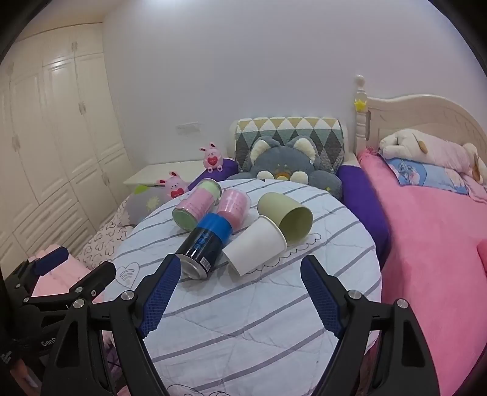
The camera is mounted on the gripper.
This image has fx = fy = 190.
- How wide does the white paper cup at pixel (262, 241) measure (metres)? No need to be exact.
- 0.06 metres
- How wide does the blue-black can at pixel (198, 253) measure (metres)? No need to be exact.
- 0.06 metres
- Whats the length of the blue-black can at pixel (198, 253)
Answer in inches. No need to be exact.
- 5 inches
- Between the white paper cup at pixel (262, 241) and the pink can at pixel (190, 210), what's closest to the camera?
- The white paper cup
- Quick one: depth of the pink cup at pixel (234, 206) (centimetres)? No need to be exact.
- 38 centimetres
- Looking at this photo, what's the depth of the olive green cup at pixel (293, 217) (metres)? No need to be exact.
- 0.36 metres
